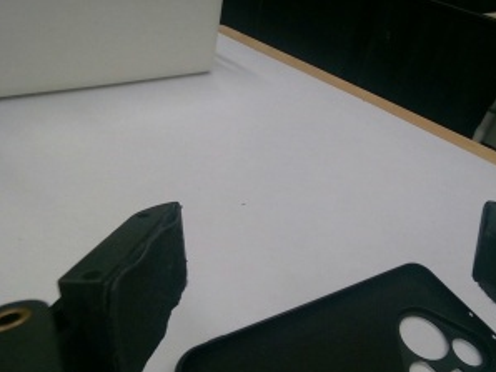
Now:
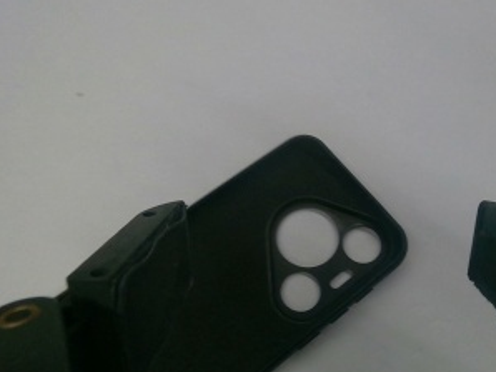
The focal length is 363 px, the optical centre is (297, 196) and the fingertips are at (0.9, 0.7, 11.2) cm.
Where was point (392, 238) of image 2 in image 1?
[492, 350]
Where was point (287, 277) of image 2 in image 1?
[412, 363]
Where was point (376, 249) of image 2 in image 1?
[479, 357]
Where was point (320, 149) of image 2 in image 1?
[428, 275]
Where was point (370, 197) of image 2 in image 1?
[473, 315]
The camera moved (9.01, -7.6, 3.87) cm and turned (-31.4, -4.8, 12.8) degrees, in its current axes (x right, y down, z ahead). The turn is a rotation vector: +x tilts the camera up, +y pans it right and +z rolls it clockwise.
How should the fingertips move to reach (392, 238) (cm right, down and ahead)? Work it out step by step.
Match in image 1: (492, 350)
Lens distortion: small
Corrected for the turn = (492, 350) rotated by (31.4, 4.8, -12.8) degrees = (531, 96)
Parallax in y = 96 - 238 = -142 px
Pixels from centre = 96 - 196 = -100 px
Depth = (focal length * move down - pixels from centre * move ahead) / parallax = (363 * (-7.6) - (-100) * 3.87) / (-142) = (-2758.8 - (-387)) / (-142) = -2371.8 / (-142) = 16.7 cm
Right of the camera = (x - centre x) * depth / focal length = (392 - 297) * 16.7 / 363 = 4.4 cm
Down from the camera = (y - centre y) * depth / focal length = (238 - 196) * 16.7 / 363 = 1.9 cm
Offset = (right, down, depth) - fingertips = (4.4, 1.9, 16.7) - (0.9, 0.7, 11.2) = (3.5, 1.2, 5.5) cm
Is that point where the fingertips would close? no
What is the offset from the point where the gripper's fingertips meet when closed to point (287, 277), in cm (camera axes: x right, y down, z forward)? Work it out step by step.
Match in image 1: (412, 363)
Lens distortion: small
Corrected for the turn = (412, 363) rotated by (31.4, 4.8, -12.8) degrees = (449, 125)
Parallax in x = 449 - 287 = 162 px
Pixels from centre = 449 - 297 = 152 px
Depth = (focal length * move right - pixels from centre * move ahead) / parallax = (363 * 9.01 - 152 * 3.87) / 162 = (3270.63 - 588.24) / 162 = 2682.39 / 162 = 16.6 cm
Right of the camera = (x - centre x) * depth / focal length = (287 - 297) * 16.6 / 363 = -0.5 cm
Down from the camera = (y - centre y) * depth / focal length = (277 - 196) * 16.6 / 363 = 3.7 cm
Offset = (right, down, depth) - fingertips = (-0.5, 3.7, 16.6) - (0.9, 0.7, 11.2) = (-1.4, 3.0, 5.4) cm
Is that point where the fingertips would close? no
